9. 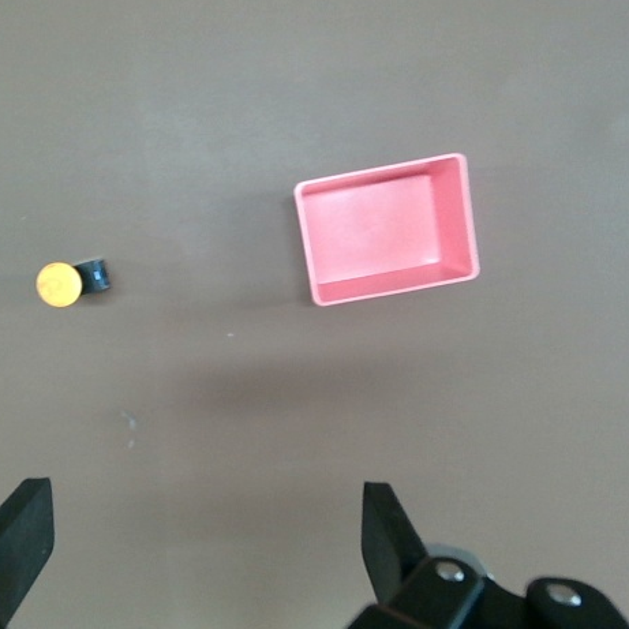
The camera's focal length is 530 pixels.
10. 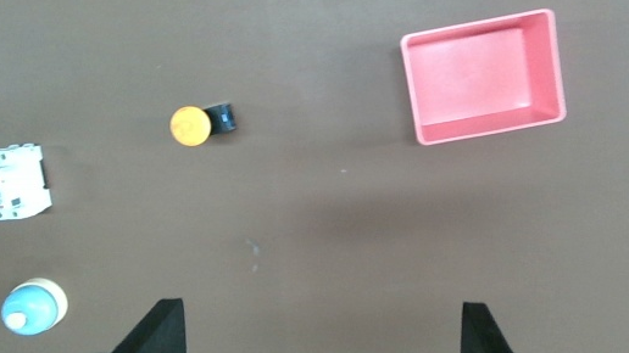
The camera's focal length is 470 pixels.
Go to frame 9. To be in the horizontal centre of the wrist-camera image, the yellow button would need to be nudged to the right.
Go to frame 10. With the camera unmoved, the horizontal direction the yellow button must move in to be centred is right.
